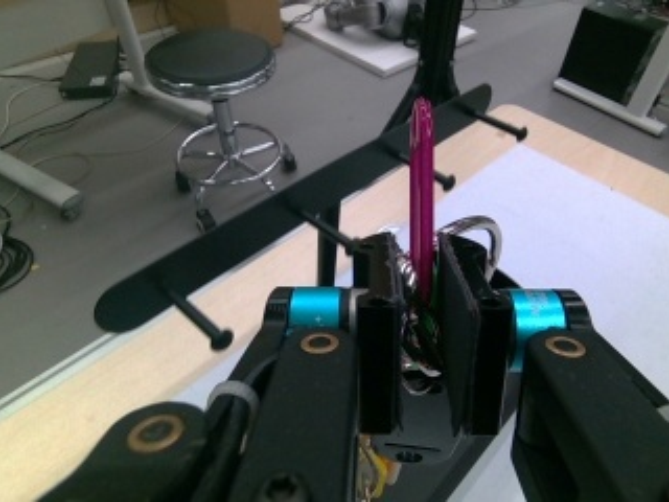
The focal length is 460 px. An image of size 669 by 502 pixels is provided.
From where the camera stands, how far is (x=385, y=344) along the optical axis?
0.259ft

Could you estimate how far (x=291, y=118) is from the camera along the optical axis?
180.2cm

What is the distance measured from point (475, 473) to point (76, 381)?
313 millimetres

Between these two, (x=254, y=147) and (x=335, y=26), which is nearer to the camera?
(x=254, y=147)

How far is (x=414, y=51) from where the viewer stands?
2124mm

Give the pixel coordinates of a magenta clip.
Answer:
(423,178)

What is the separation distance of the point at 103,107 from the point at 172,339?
1742mm

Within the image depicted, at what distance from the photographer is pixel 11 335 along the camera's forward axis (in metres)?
1.155

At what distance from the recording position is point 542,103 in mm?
1919

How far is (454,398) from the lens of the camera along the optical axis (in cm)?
8.9

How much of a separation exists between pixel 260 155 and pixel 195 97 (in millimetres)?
499

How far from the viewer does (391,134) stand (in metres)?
0.237

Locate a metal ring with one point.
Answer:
[477,231]

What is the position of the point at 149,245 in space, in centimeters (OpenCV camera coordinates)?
(-52.4, -1.5, 134.1)

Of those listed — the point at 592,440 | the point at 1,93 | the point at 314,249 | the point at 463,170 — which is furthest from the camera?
the point at 1,93

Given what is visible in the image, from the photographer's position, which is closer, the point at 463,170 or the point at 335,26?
the point at 463,170

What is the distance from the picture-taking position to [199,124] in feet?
5.731

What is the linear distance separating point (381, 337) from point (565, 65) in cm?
227.6

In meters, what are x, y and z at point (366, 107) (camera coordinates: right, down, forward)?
(0.137, -0.590, 1.863)
